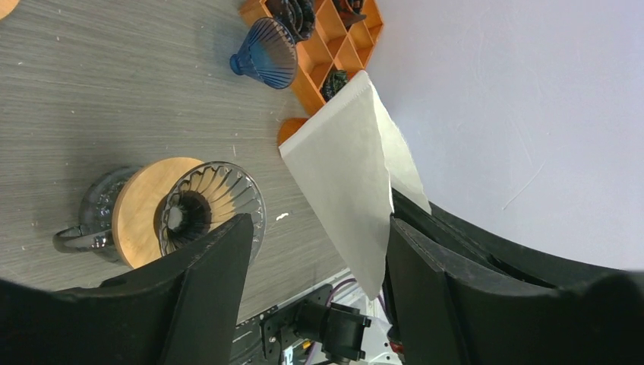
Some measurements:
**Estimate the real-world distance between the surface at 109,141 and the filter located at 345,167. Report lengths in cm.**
31.6

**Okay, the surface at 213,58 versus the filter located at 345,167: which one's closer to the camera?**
filter located at 345,167

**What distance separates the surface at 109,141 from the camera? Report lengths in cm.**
35.6

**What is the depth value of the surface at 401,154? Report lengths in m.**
0.152

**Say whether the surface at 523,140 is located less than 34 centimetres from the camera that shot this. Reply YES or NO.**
NO

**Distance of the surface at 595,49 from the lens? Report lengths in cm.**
57.8

